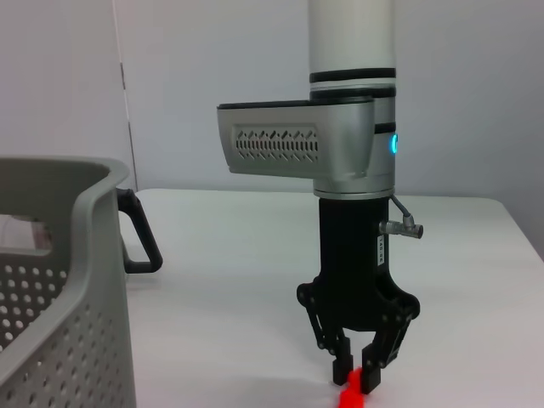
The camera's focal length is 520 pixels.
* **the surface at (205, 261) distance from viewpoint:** 610 mm
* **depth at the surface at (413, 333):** 459 mm
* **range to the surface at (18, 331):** 351 mm
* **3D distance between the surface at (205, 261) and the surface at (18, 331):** 276 mm
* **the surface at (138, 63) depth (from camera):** 850 mm
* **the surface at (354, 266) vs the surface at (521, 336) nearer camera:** the surface at (354, 266)
